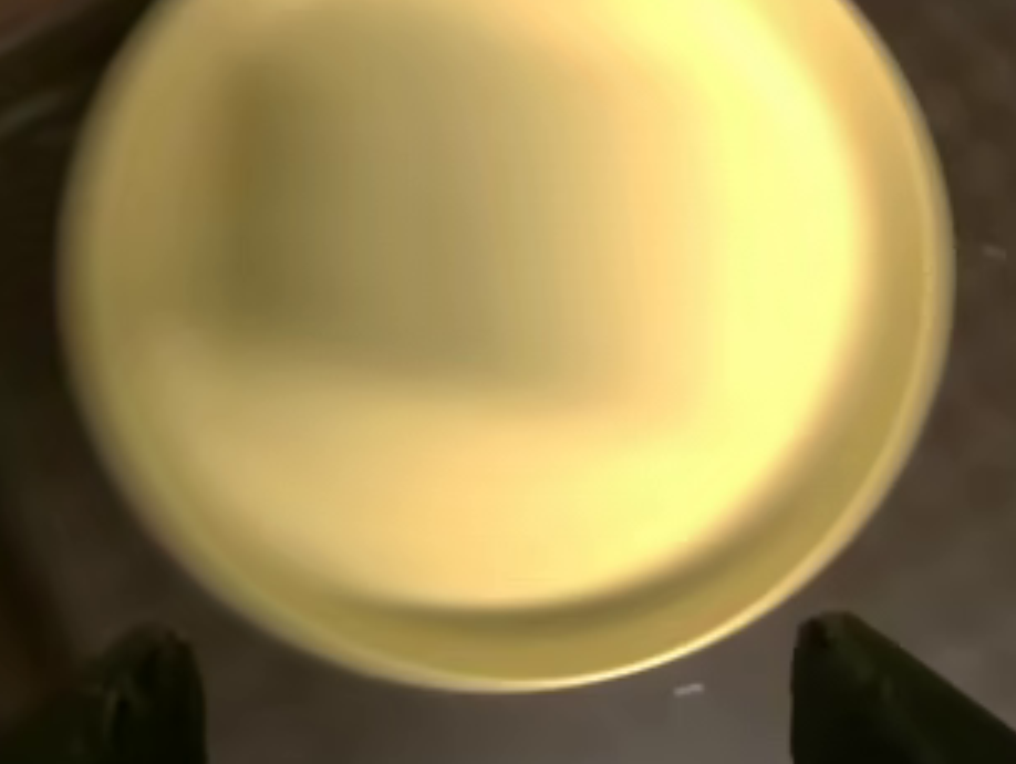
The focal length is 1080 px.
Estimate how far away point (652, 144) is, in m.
0.25
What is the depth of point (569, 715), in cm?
22.8
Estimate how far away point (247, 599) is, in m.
0.22
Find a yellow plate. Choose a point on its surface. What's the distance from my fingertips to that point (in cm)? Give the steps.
Where the fingertips would meet: at (471, 672), depth ≈ 9.5 cm
Yellow plate: at (509, 257), depth ≈ 24.7 cm
Ahead = object depth − fingertip depth = 24.7 − 9.5 = 15.2 cm
Right of the fingertips ≈ 0.7 cm
Down from the fingertips ≈ -4.1 cm
Straight-line distance = √(ahead² + right² + down²) = √(15.2² + 0.7² + (-4.1)²) = 15.8 cm
